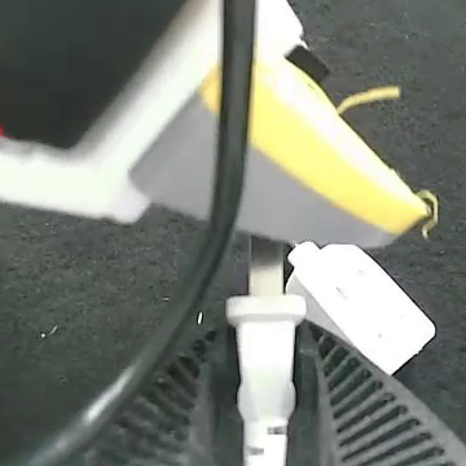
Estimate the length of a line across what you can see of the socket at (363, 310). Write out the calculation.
Real size ~ 5.5 cm
Opposite edges: (293, 248), (413, 355)
Apparent size = sqrt((413 - 293)**2 + (355 - 248)**2) = 161 px
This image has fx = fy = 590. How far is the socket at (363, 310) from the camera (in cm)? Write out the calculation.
Distance from the camera = focal length * real size / apparent size = 590 * 5.5 / 161 = 20.2 cm
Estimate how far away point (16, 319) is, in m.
0.187
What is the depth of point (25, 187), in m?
0.087
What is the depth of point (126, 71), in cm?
7.9
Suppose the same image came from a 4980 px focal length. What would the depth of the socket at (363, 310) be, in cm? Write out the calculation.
Distance from the camera = focal length * real size / apparent size = 4980 * 5.5 / 161 = 170.1 cm
